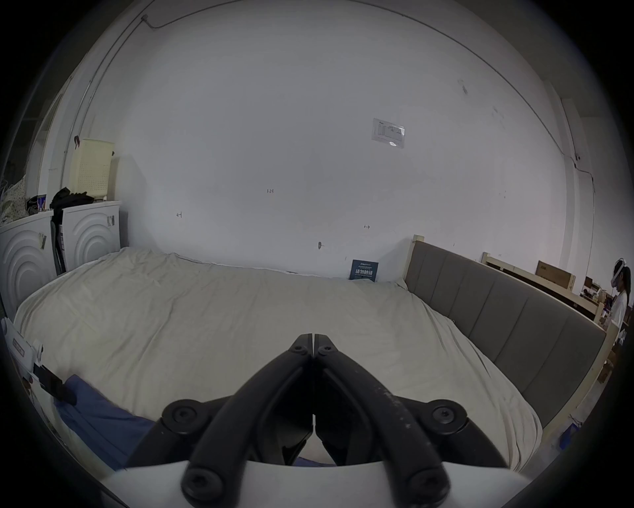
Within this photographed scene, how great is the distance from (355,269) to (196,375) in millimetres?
1040

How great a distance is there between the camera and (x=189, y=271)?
2.726 ft

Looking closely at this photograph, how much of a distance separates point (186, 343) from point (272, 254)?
0.792 m

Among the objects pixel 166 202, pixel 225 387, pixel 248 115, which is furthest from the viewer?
pixel 166 202

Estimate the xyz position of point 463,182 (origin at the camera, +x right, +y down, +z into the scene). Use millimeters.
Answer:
(1115, -551, 1083)

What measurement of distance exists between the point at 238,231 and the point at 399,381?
1.107 metres

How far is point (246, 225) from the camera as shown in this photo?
109.2 cm

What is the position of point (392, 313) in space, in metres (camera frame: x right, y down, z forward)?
(0.321, 0.251, 0.733)

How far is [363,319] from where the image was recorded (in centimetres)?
67.7

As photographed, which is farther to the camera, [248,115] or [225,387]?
[248,115]

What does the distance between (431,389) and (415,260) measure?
0.816 meters

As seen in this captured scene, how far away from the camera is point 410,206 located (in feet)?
3.660

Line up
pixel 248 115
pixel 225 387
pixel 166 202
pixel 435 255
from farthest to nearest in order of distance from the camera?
pixel 166 202 → pixel 248 115 → pixel 435 255 → pixel 225 387

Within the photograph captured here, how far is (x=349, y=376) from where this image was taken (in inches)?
2.54

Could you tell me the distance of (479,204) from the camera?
1126 mm

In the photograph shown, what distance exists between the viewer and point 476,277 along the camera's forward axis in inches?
21.63

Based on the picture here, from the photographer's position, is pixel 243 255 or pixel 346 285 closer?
pixel 346 285

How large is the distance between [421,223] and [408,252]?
8.89 inches

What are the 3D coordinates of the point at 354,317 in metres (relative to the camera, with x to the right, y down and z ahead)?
(0.145, 0.242, 0.691)

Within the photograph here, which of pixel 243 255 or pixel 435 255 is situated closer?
pixel 435 255

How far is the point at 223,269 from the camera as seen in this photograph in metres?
0.967

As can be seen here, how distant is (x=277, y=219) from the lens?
109.5 cm

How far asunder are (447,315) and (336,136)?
112.9 centimetres
